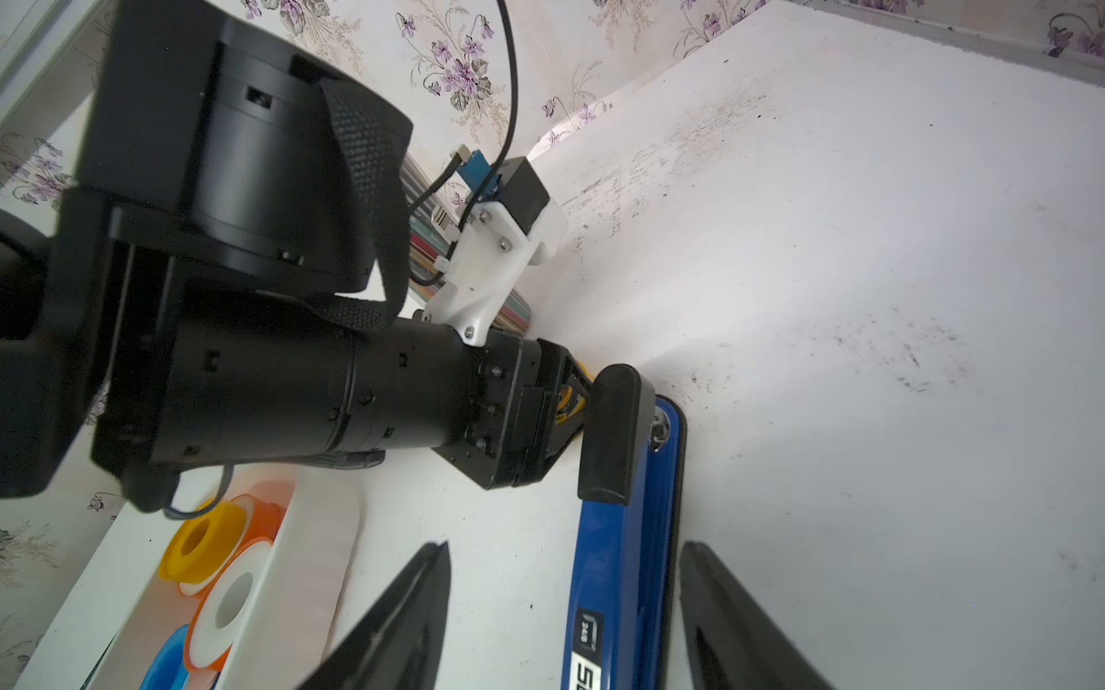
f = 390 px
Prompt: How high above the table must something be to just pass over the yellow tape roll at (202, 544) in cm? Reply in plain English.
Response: It reaches 7.0 cm.

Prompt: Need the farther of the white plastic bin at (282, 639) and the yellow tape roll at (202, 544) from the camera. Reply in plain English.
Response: The yellow tape roll lies farther out.

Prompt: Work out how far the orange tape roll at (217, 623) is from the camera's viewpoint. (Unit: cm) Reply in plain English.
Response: 25.3 cm from the camera.

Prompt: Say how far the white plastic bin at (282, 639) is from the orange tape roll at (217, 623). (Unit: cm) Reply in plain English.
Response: They're about 6.0 cm apart.

